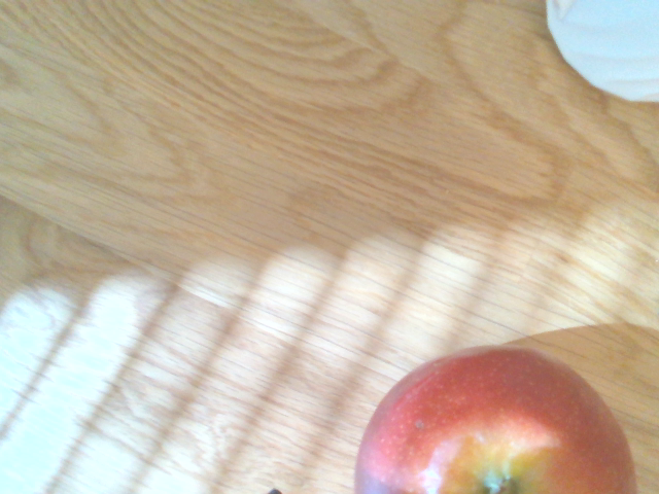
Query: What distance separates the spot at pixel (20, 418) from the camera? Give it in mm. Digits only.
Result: 214
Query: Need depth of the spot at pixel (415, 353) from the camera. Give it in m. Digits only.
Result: 0.218
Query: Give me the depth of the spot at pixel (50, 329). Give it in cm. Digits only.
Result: 21.7
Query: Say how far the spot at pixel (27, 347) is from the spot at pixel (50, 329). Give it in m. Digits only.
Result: 0.010
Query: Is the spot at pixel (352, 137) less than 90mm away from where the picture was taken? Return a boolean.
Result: false
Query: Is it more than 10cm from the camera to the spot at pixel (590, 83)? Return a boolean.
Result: true
